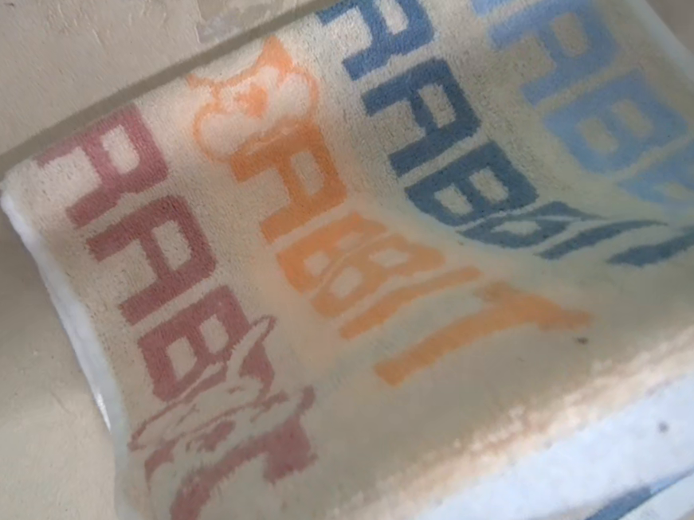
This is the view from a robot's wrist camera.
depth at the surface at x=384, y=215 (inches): 8.6
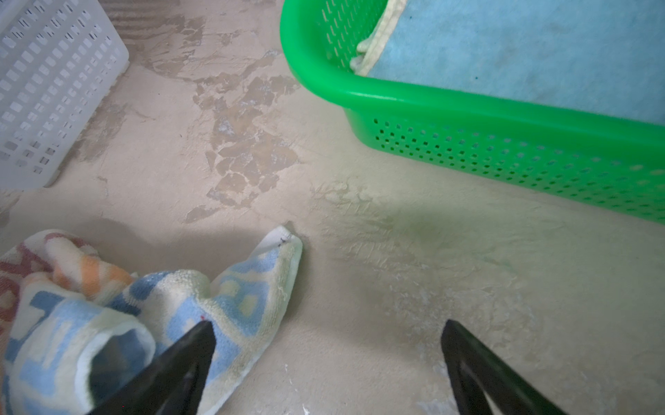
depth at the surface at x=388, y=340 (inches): 6.2
